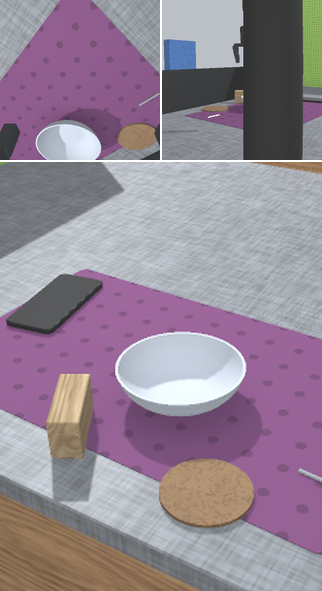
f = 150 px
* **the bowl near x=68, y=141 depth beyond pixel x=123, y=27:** 0.139 meters
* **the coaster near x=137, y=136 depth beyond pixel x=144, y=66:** 0.084 meters
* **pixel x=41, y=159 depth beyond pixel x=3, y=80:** 0.130 meters
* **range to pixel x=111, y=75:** 0.274 meters
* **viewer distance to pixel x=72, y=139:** 0.366 meters
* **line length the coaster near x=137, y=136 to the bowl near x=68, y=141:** 0.168 meters
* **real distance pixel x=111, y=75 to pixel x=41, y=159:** 0.329 meters
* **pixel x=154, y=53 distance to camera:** 0.250 meters
